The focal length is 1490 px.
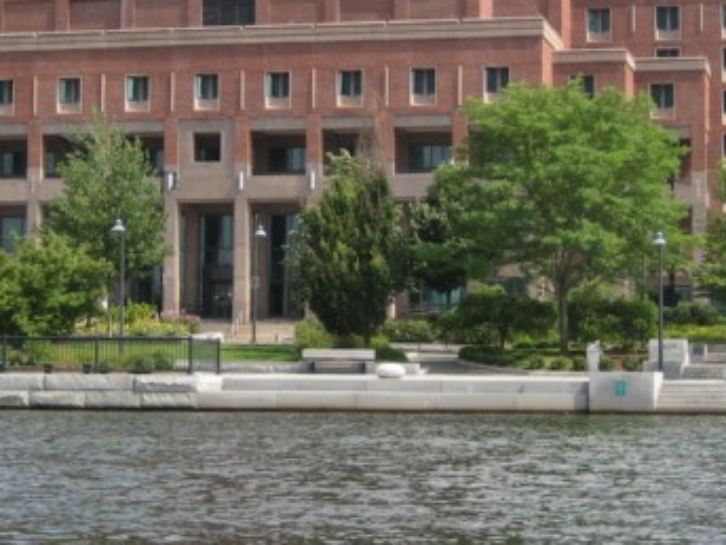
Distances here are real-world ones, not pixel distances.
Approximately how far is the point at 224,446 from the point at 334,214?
31009mm

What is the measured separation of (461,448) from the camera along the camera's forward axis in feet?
94.3

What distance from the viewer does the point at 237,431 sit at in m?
32.8

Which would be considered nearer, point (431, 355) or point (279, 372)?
point (279, 372)

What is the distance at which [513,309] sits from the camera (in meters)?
61.2

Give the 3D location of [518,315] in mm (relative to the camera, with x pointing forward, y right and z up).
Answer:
(61133, 6323, -1757)

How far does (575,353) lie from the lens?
56.4 m

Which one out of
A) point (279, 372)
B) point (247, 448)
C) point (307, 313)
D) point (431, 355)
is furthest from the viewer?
point (307, 313)

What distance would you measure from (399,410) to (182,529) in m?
23.2

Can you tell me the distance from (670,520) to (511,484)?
4.45m

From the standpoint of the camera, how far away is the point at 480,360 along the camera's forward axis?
56.1m

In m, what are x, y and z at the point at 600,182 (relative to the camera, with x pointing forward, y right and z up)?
(57.20, 9.08, 3.43)

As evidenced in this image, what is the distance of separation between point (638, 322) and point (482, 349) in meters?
8.33

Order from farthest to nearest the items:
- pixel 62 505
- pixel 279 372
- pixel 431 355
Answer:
pixel 431 355
pixel 279 372
pixel 62 505

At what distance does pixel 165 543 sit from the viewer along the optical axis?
50.6 ft

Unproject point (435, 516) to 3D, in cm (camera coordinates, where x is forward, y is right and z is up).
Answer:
(1830, 88, -296)

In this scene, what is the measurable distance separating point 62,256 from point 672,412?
67.1 ft

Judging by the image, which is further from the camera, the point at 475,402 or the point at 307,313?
the point at 307,313

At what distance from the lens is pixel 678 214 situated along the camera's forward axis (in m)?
59.8

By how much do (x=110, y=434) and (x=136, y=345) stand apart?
498 inches

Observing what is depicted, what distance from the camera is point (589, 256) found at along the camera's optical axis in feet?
190

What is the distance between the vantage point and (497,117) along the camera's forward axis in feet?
198

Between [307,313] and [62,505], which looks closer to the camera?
[62,505]
